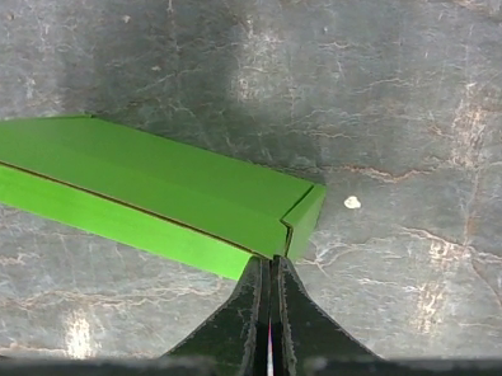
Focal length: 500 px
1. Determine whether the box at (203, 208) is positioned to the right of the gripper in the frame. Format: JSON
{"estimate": false}
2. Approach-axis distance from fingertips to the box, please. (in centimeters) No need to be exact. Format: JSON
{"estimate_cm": 2}
